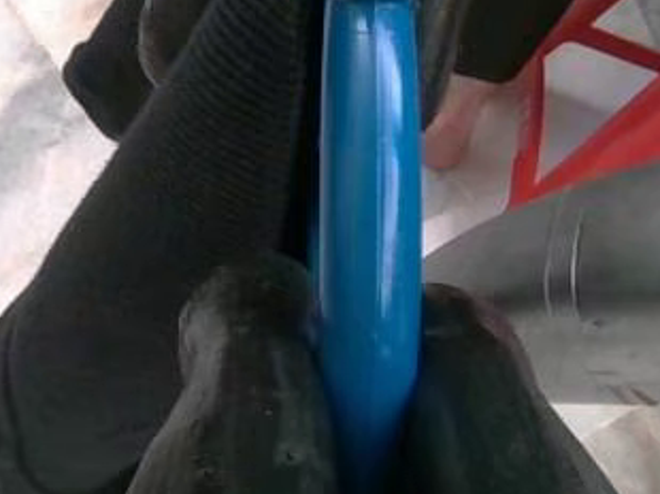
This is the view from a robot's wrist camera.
i need the depth for the point at <20, 186>
Measure in inches.

~35.7 in

i need the depth for the point at <407, 116>
Measure in inches.

~2.8 in

i need the depth for the point at <288, 331>
Measure in inches.

~3.0 in

i need the depth for the point at <322, 475>
Measure in inches.

~2.5 in

i need the depth for the point at <467, 433>
Measure in inches.

~2.6 in

i need the depth for the point at <326, 320>
Measure in inches.

~2.9 in

What is the true 3D distance from the point at <326, 320> to the point at <407, 116> (inches)?

~0.7 in

